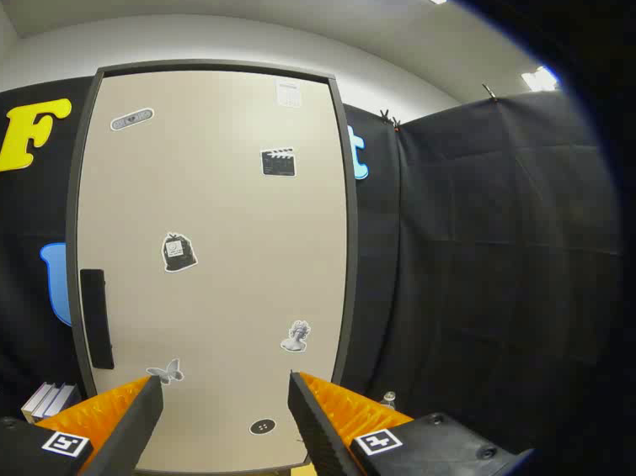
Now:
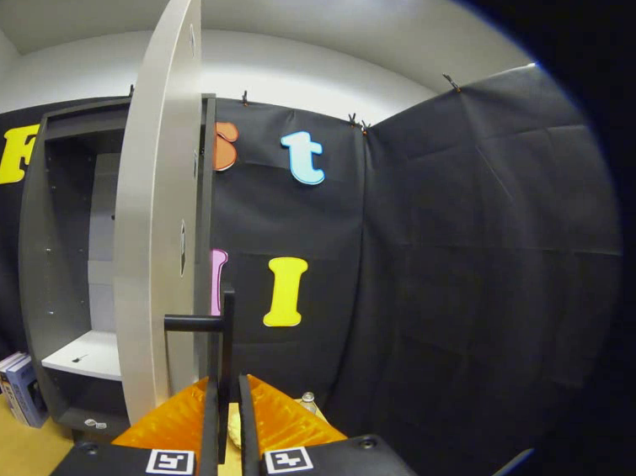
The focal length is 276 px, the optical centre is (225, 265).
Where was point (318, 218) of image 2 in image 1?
[362, 212]
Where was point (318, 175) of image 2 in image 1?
[363, 170]
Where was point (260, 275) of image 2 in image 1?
hidden
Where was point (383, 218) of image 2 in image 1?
[421, 214]
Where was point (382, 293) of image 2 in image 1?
[421, 287]
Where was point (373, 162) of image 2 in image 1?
[407, 159]
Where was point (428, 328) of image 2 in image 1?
[467, 319]
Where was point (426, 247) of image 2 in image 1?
[465, 244]
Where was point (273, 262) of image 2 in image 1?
hidden
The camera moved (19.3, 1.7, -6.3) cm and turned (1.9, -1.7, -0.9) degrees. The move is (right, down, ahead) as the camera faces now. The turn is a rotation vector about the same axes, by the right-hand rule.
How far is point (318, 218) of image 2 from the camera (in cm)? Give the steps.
Match in image 1: (362, 212)
Lens distortion: too large to triangulate
Estimated depth ≈ 97.8 cm
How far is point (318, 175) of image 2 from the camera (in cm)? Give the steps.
Match in image 1: (363, 170)
Lens distortion: too large to triangulate
Estimated depth ≈ 96.0 cm
